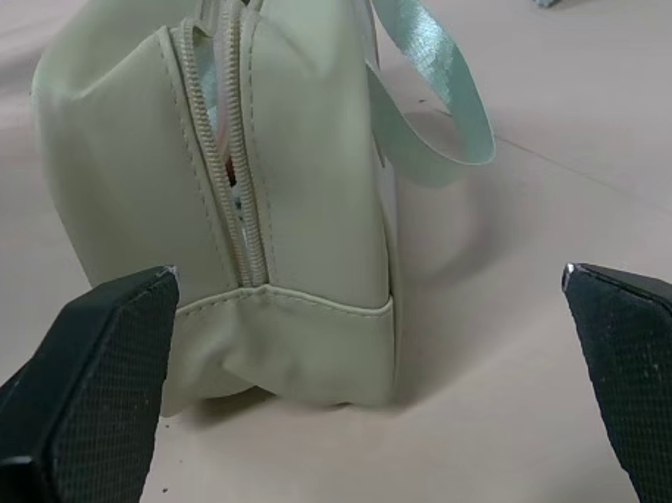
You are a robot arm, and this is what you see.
### When you look at this picture and think about how far things are from the camera, which would you say is nearer, point (209, 133) or point (290, 394)?
Point (209, 133), I think.

### Can you tell me whether point (475, 291) or point (115, 240) is closer to the camera?
That's point (115, 240).

### What's the length of the vector from point (153, 319) to point (209, 133), in cm? Roughly is fine.
That's roughly 7 cm.

### Distance from camera to point (153, 319): does it exceed 5 cm?
Yes.

### Estimate the camera's range to point (365, 50). In cm, please. Roughly is fine.
Around 16 cm.

### Distance of point (175, 143) from the lens, in cm? Roughly is fine.
Roughly 14 cm from the viewpoint.

### How far apart are point (175, 143) and point (475, 291) in real space, point to point, in cm? Roughly is fine.
It comes to 14 cm.

